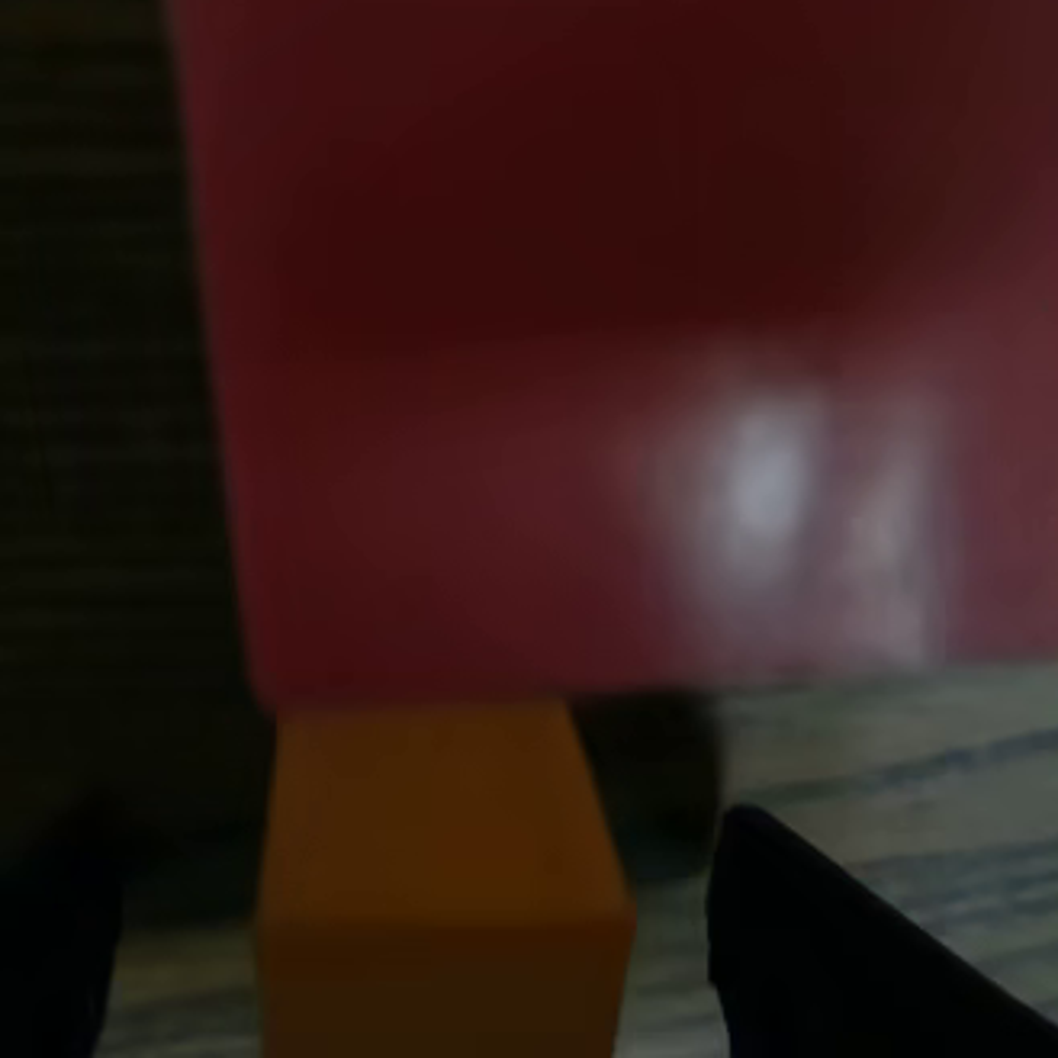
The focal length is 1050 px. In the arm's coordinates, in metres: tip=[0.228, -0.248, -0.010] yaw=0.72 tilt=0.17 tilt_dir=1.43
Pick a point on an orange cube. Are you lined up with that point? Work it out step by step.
Orange cube: pixel (438, 885)
Going straight down, the gripper lands at: (409, 849)
Offset right in the image ~ 0.001 m
Offset up in the image ~ 0.016 m (measured parallel to the ground, though from here the point appears below the landing spot)
Image right, in the arm's axes = (cos(yaw), sin(yaw)) = (cos(0.72), sin(0.72)) = (0.752, 0.659)
Image up, in the arm's axes = (-sin(yaw), cos(yaw)) = (-0.659, 0.752)
Move = offset right * image right + offset up * image up = 0.001 * (0.752, 0.659) + 0.016 * (-0.659, 0.752) = (-0.010, 0.013) m
Target = tip + move = (0.228, -0.248) + (-0.010, 0.013) = (0.218, -0.235) m
Length of the move = sqrt((-0.010)**2 + 0.013**2) = 0.016 m
Lined up (within 0.02 m)? 0.016 < 0.02, so yes
